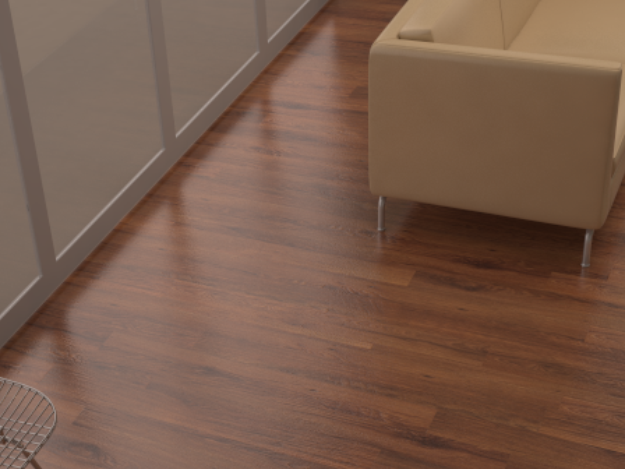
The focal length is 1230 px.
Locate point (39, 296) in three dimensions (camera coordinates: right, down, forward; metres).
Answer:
(-1.03, 0.23, 4.56)

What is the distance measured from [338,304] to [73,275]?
1057mm

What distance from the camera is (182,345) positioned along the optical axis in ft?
14.4

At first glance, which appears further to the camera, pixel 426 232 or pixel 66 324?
pixel 426 232

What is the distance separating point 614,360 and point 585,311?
0.27 m

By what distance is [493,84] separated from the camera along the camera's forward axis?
444 centimetres

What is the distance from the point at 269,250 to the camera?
16.0ft

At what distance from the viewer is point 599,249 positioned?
480cm

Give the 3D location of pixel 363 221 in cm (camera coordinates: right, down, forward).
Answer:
(20, -5, 503)

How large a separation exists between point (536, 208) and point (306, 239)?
2.91ft

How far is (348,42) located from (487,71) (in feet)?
6.97

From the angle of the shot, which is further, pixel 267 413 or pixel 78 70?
pixel 78 70

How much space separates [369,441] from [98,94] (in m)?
1.76

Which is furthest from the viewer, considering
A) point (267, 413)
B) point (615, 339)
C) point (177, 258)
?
point (177, 258)

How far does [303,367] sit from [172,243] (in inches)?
37.9

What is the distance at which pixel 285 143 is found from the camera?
5601 millimetres

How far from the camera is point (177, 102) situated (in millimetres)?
5398

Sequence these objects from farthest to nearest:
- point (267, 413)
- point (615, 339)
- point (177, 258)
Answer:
1. point (177, 258)
2. point (615, 339)
3. point (267, 413)

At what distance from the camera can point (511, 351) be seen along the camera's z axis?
431 cm

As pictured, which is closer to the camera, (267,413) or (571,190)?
(267,413)

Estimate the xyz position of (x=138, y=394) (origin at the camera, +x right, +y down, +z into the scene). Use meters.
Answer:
(-0.59, 0.55, 4.16)

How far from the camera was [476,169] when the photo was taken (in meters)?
4.64

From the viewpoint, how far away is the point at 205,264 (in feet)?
15.8
